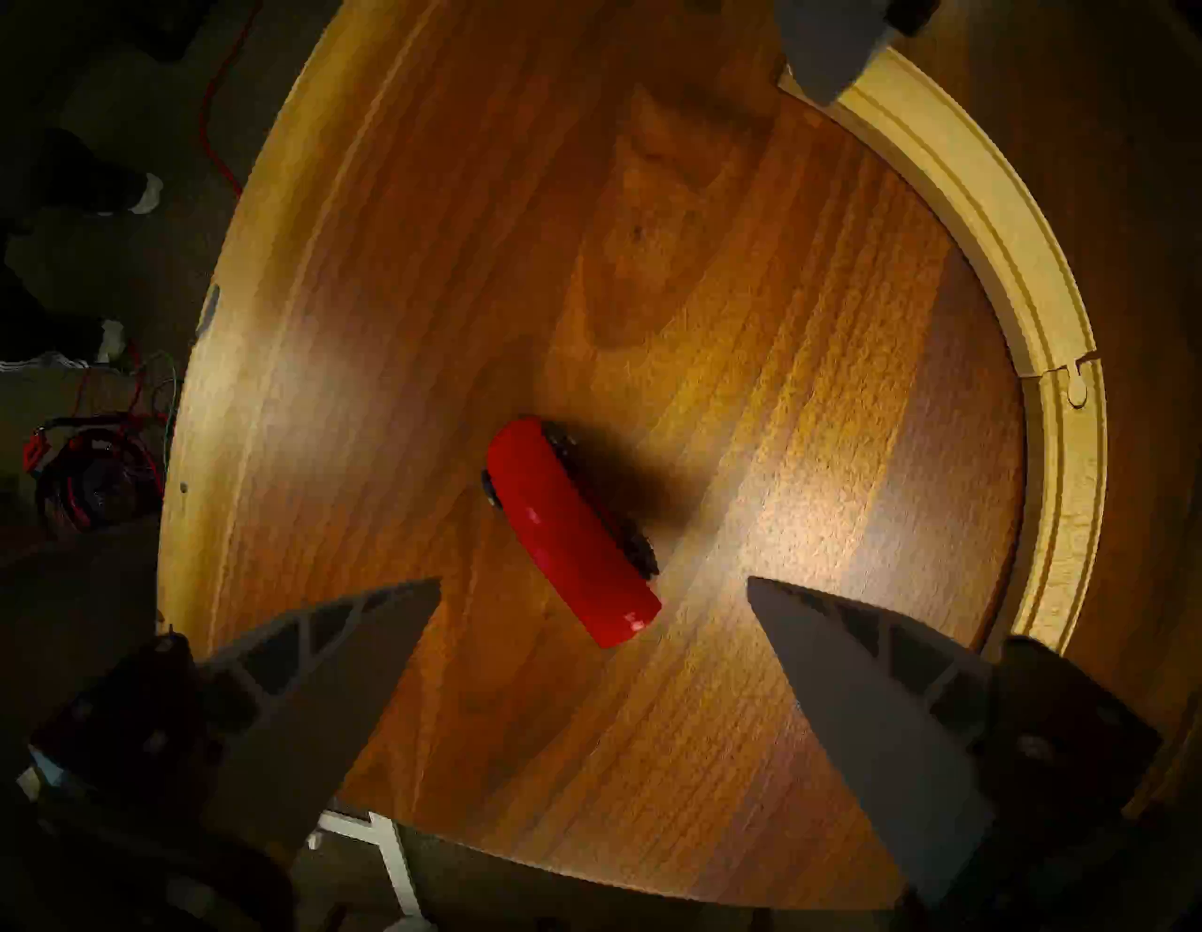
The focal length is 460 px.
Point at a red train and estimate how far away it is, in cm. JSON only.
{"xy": [572, 530], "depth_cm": 12.4}
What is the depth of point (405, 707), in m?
0.169
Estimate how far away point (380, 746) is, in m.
0.172
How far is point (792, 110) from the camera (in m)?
0.144
